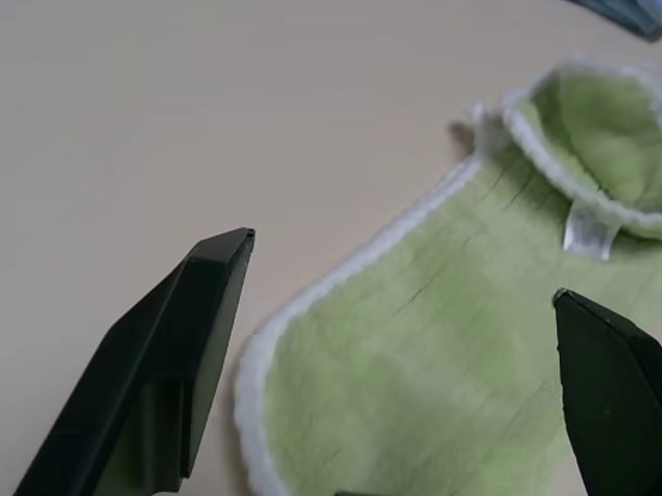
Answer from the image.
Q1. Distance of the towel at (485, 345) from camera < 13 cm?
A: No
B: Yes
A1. A

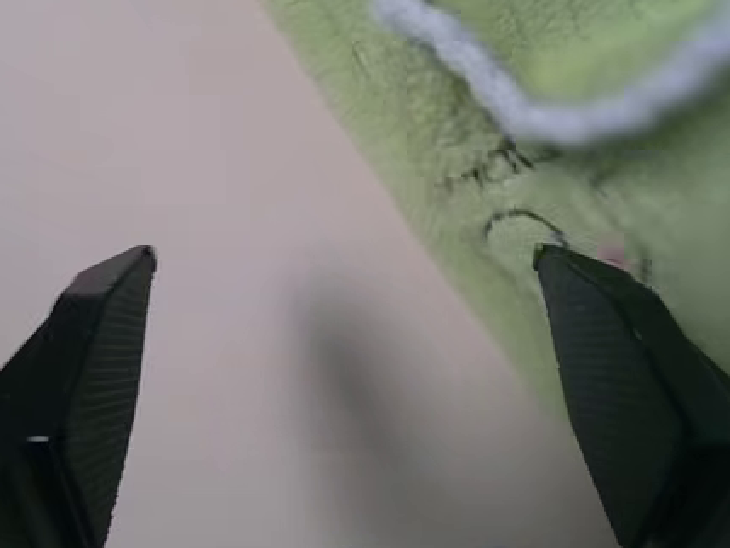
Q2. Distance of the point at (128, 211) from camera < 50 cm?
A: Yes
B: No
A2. A

